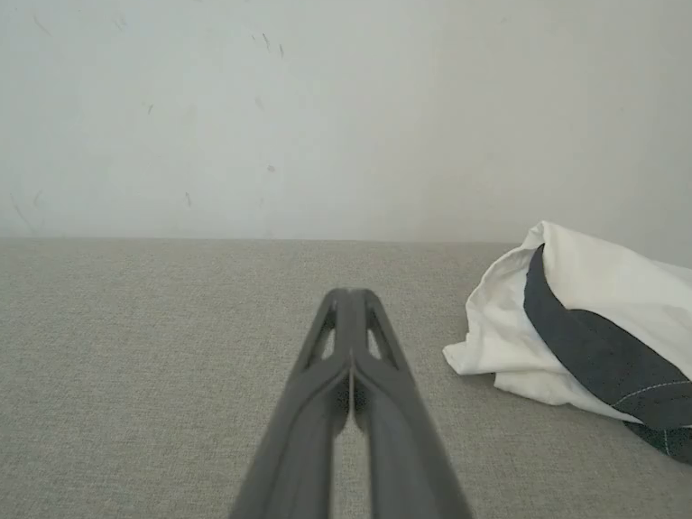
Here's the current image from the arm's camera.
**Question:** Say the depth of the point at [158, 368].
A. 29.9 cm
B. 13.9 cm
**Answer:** A

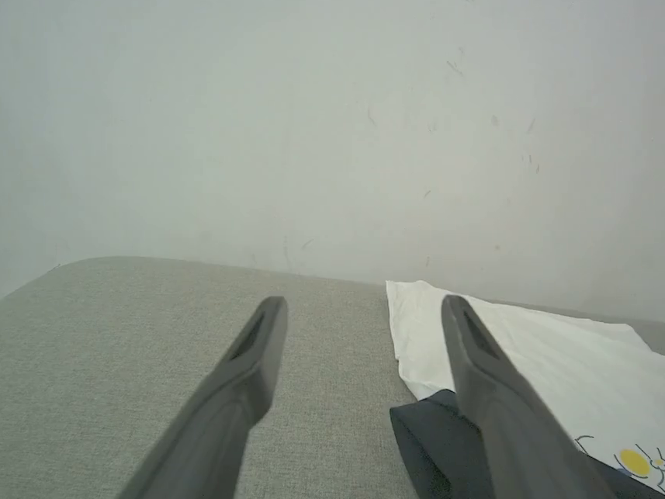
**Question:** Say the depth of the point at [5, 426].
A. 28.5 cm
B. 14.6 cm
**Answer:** A

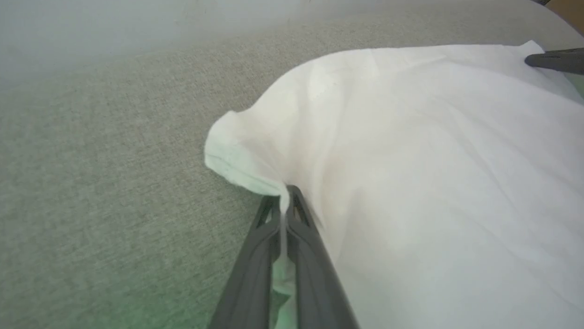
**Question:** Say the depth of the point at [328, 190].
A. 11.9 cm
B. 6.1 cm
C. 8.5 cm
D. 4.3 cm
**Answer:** A

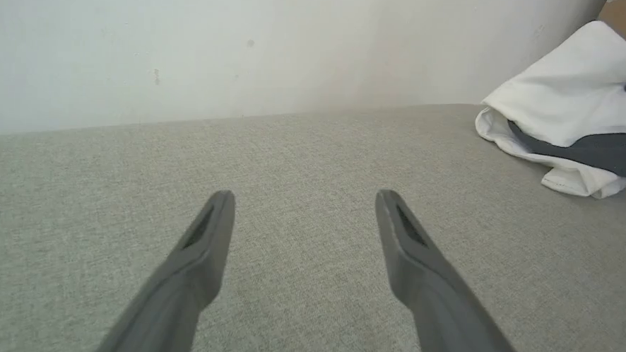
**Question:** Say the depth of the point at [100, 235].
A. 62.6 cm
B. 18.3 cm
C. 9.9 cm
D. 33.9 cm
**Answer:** B

